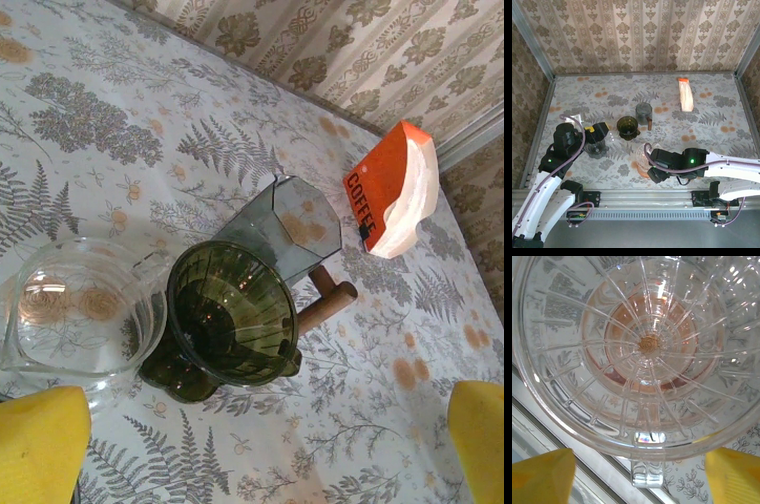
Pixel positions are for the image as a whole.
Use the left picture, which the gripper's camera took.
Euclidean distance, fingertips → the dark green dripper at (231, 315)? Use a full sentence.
The straight-line distance between the gripper tips and the dark green dripper at (231, 315) is 23.9 centimetres.
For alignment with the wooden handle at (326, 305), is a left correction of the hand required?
no
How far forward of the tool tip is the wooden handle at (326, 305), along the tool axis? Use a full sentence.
For the fingertips to be even with the wooden handle at (326, 305), the arm must advance 23.2 centimetres.
